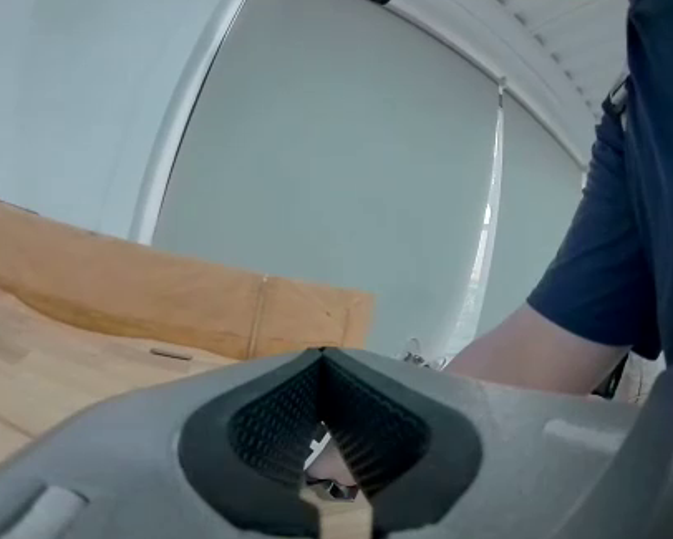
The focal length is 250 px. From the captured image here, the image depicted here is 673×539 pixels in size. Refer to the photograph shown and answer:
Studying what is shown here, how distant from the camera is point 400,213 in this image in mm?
1227

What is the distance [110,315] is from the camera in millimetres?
614

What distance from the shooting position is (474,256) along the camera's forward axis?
4.889ft

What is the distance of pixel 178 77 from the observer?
0.60m

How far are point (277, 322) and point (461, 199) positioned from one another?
124.7 cm

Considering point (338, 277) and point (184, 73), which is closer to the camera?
point (184, 73)

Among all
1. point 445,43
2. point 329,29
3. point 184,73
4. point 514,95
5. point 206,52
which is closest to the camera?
point 184,73

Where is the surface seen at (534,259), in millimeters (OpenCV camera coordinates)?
(1652, -32, 1793)

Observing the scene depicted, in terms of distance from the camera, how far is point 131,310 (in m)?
0.64

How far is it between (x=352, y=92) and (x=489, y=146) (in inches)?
41.88

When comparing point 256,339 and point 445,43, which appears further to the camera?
point 445,43

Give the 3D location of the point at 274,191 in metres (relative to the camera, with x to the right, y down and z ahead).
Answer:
(-0.257, -0.317, 0.970)

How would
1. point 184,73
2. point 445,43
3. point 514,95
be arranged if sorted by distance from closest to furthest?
point 184,73 → point 445,43 → point 514,95

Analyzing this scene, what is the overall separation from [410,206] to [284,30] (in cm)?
108.9

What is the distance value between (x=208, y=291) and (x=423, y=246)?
3.504ft

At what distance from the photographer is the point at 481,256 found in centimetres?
151.9

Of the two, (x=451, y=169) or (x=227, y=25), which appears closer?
(x=227, y=25)

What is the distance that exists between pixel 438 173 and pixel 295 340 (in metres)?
1.14

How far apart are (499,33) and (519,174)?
104.9cm

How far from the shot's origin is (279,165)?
3.139 ft

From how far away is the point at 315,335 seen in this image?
88.6cm

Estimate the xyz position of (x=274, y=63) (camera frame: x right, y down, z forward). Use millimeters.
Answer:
(-276, -902, 860)

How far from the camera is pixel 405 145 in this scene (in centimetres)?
117.5
